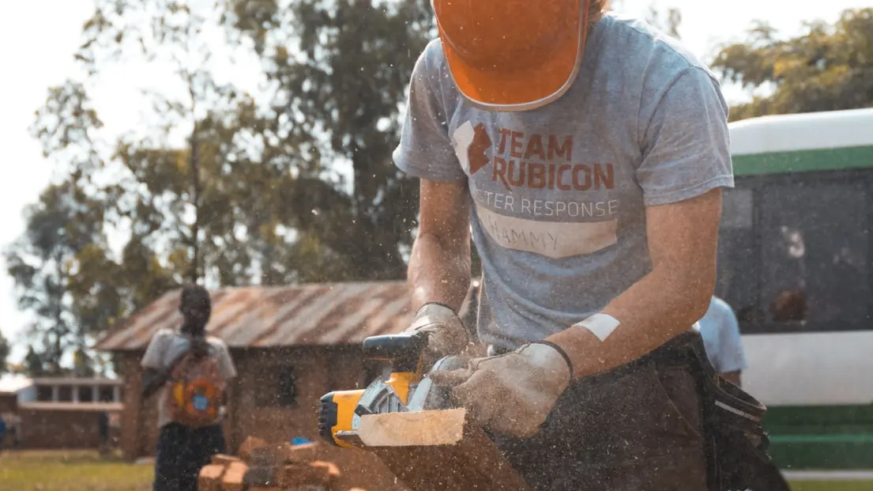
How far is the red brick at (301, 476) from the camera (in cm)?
646.1
